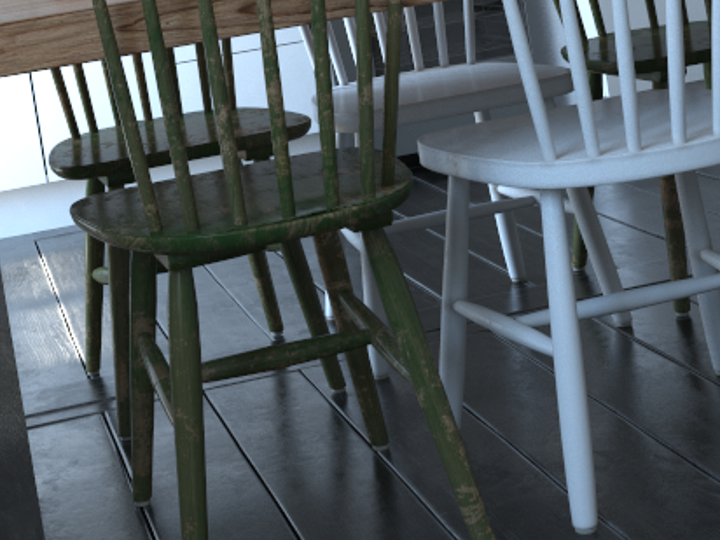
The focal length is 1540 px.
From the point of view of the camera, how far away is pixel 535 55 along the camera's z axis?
4.38 meters

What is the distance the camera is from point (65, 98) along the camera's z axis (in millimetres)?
2727

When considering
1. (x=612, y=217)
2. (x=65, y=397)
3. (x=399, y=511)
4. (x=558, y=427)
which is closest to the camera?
(x=399, y=511)

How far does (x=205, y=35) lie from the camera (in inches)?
67.1

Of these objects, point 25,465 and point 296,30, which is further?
point 296,30

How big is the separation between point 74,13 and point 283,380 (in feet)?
3.61

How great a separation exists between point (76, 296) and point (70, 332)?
0.95ft

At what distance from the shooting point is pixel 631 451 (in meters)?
2.21

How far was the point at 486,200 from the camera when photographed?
3.89m

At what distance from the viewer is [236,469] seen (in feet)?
7.65

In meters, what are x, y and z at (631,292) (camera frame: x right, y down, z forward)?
(0.36, 0.02, 2.17)

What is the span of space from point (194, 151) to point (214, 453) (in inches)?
18.2

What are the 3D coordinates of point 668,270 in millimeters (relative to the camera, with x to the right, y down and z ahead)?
(577, -9, 3038)

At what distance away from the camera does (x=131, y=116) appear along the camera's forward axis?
1758 millimetres

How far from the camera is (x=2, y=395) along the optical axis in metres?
1.95

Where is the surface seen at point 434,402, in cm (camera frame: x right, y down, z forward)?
(9, 15, 193)

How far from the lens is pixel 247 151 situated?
252 centimetres

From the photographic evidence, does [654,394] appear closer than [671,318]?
Yes

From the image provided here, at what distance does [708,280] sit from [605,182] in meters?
0.36

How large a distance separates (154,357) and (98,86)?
228 centimetres

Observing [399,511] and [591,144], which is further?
[399,511]

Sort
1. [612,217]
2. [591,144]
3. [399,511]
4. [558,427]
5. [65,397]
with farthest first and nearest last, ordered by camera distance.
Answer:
[612,217], [65,397], [558,427], [399,511], [591,144]

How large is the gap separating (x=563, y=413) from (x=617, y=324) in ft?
2.65
